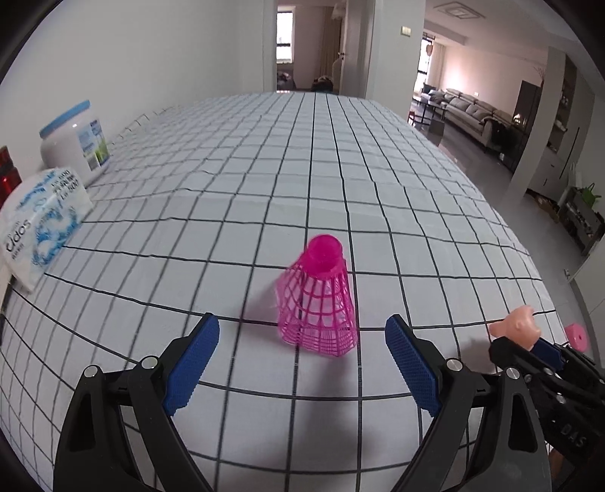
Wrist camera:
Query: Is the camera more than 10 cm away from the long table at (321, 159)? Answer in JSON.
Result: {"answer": true}
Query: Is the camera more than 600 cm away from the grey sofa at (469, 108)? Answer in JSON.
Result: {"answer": false}
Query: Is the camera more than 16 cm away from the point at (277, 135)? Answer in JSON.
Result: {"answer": true}
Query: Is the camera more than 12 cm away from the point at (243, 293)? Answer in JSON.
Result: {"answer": true}
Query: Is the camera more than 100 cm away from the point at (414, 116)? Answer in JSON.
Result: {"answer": true}
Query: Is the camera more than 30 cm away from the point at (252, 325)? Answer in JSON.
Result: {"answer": false}
